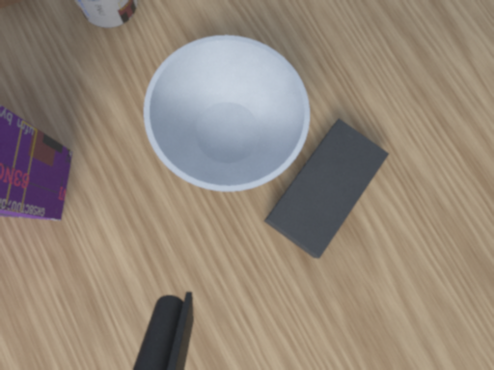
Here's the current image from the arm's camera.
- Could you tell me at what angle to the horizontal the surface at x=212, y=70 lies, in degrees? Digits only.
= 57
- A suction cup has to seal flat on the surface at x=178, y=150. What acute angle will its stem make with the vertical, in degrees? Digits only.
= 57
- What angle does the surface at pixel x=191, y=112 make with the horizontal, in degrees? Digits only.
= 49
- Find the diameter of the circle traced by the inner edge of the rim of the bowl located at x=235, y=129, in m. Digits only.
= 0.116
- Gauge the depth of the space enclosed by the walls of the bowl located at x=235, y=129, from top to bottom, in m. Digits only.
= 0.049
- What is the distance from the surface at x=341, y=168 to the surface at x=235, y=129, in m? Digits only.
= 0.098
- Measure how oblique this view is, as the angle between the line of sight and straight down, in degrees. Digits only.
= 11
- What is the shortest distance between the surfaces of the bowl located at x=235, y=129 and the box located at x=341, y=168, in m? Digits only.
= 0.024
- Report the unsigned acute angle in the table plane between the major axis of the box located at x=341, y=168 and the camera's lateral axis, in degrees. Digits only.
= 54
